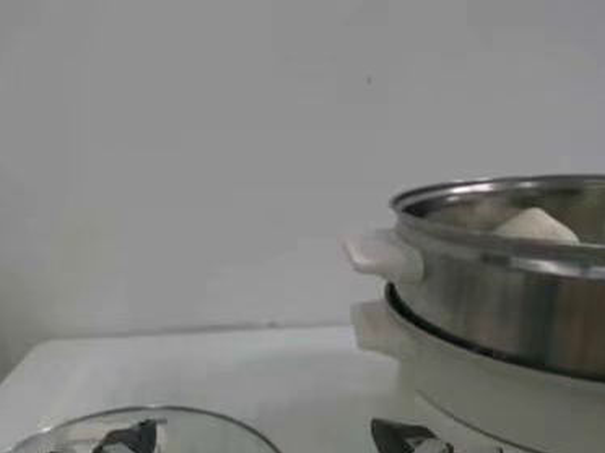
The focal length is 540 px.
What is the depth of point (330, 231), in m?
0.72
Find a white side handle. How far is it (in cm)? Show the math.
Position in the image: (383, 255)
Edge pixels: (347, 255), (420, 255)
Apparent span = 420 - 347 = 73 px
Actual span ≈ 5.0 cm
Depth = focal length · actual span / apparent span = 540 · 5.0 / 73 = 37.0 cm
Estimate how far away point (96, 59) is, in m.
0.65
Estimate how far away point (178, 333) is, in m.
0.76
